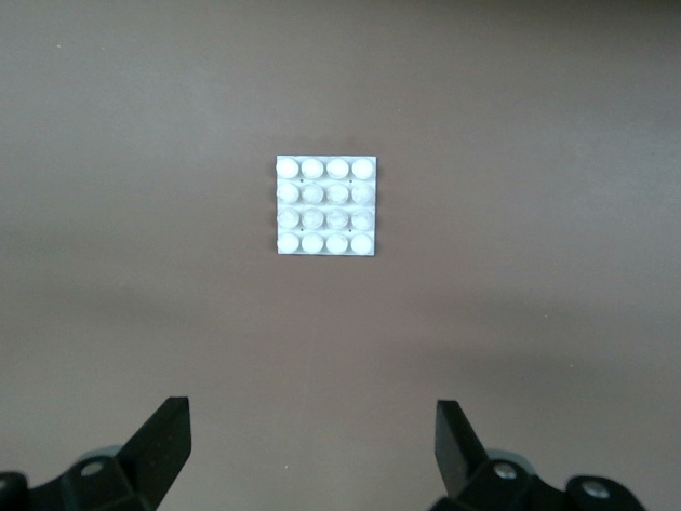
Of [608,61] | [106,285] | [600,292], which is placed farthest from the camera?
[106,285]

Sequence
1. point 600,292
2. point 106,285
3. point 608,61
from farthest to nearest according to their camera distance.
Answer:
point 106,285 > point 600,292 > point 608,61

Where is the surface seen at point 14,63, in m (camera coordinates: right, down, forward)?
(-0.425, -0.251, 0.546)

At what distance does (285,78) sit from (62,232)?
0.374 metres

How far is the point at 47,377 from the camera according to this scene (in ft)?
2.010

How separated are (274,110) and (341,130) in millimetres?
89

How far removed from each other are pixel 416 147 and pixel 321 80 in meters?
0.147

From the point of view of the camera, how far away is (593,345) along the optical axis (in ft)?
1.818

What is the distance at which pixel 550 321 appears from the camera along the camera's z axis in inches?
21.77

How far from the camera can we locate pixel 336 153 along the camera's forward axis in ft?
1.768

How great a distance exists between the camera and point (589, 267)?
53.9 cm

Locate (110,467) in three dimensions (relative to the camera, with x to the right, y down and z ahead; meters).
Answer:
(-0.060, 0.055, 0.108)

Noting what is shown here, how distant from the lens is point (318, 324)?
0.575m

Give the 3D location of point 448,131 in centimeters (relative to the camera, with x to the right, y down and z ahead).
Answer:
(13.6, -15.7, 52.5)

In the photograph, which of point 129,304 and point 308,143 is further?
point 129,304

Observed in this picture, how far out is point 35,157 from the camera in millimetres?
563

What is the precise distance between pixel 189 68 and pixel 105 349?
407 mm

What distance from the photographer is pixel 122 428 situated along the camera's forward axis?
61.8cm

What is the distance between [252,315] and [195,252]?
11.7 cm

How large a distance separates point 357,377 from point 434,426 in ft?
0.425

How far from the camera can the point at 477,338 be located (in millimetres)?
563

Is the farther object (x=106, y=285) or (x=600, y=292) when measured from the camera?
(x=106, y=285)
